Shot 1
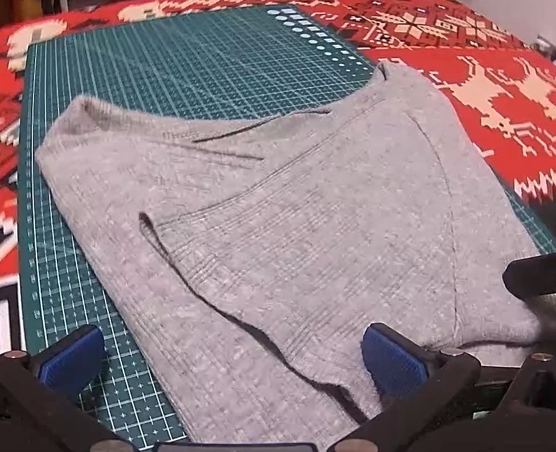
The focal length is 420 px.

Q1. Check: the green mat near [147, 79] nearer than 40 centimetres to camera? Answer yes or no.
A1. Yes.

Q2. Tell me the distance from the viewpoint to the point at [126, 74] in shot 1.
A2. ~30.1 centimetres.

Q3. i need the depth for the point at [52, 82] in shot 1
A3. ~28.8 centimetres.

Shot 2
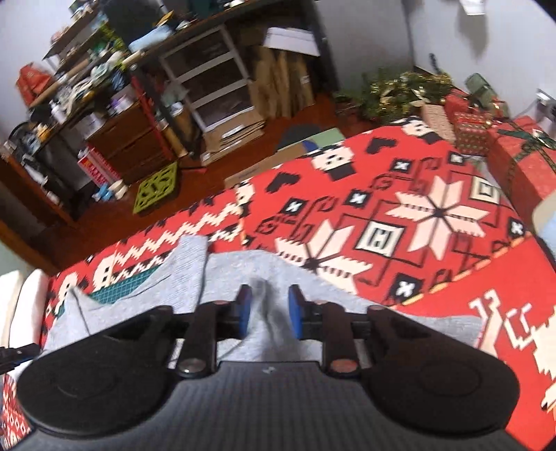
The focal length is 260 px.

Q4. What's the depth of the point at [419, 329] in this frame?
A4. ~6.6 centimetres.

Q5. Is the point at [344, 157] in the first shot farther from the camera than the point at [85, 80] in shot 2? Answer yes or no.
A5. No.

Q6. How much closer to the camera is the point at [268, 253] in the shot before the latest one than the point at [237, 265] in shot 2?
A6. 7.0 centimetres.

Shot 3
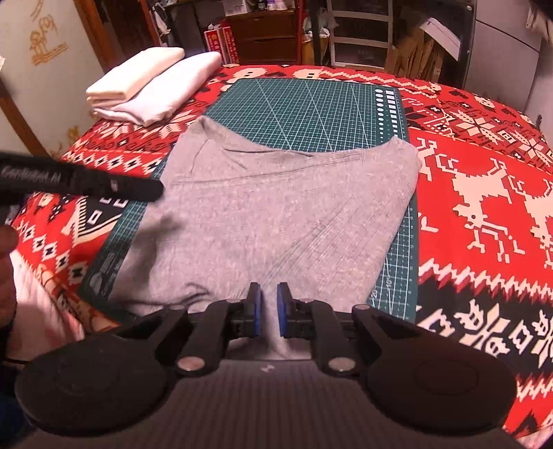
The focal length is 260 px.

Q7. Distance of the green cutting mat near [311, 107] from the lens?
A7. ~33.5 centimetres.

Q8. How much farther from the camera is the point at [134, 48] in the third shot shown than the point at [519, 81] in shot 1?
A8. 146.5 centimetres.

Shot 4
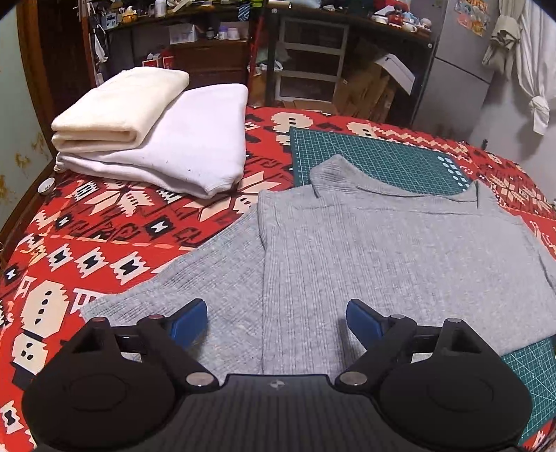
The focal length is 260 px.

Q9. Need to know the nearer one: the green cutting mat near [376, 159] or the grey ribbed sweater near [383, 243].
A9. The grey ribbed sweater.

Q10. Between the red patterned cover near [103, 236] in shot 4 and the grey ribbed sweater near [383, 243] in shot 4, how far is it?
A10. ~26.1 centimetres.

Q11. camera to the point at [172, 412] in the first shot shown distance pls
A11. ~14.2 centimetres.

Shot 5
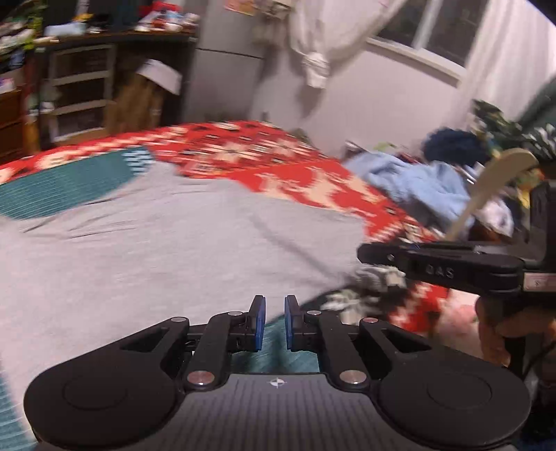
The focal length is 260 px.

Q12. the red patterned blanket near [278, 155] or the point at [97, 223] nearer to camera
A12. The point at [97, 223].

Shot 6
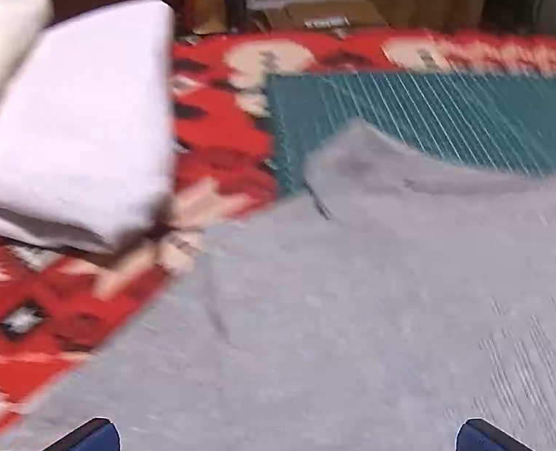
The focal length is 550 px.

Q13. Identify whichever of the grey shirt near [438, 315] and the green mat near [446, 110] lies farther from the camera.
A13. The green mat.

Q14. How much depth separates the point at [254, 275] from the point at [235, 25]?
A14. ~136.0 centimetres.

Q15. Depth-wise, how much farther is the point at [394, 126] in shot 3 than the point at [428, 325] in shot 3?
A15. ~13.6 centimetres.

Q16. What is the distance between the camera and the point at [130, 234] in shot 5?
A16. ~21.0 centimetres.

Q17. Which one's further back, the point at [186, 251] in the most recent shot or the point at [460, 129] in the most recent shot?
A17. The point at [460, 129] in the most recent shot.

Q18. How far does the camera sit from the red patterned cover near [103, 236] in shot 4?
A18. ~21.0 centimetres.

